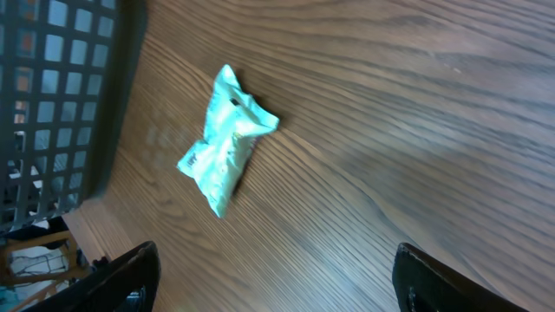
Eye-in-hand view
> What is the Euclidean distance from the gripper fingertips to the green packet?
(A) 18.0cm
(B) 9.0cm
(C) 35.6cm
A
